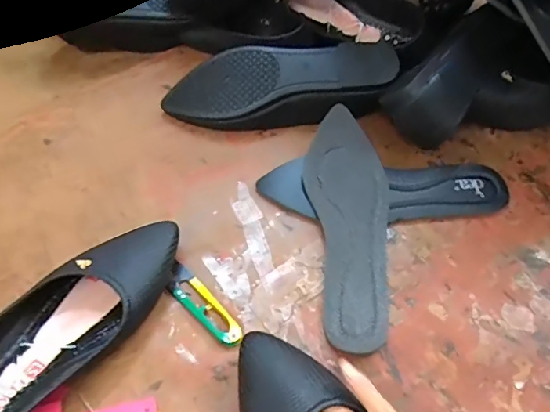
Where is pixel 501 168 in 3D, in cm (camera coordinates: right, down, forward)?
(23.8, -3.9, 48.5)

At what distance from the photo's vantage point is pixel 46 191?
0.453 metres

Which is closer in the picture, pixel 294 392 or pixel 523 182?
pixel 294 392

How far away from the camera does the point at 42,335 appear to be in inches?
14.17

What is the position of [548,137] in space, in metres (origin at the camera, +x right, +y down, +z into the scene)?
(0.303, -0.076, 0.514)

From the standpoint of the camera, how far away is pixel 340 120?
467 mm

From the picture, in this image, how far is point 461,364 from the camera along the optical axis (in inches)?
14.49

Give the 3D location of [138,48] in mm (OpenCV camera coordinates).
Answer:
(-177, -204, 600)

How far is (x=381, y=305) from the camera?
382 millimetres

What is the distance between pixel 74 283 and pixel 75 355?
2.43 inches

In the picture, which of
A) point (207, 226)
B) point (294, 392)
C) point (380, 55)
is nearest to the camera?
point (294, 392)

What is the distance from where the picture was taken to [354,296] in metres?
0.388

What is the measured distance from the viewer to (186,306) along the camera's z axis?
1.261 ft

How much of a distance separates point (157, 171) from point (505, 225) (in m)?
0.346

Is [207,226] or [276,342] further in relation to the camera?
[207,226]

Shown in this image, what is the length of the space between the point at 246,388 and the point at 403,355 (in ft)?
0.428

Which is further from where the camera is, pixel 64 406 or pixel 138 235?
pixel 138 235

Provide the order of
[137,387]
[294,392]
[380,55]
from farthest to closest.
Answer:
[380,55], [137,387], [294,392]

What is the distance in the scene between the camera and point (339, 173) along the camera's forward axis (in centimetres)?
45.1

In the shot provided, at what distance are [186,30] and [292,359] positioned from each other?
43.0 cm

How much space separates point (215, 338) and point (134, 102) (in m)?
0.289

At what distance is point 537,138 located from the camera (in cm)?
51.1

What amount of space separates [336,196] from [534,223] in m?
0.195
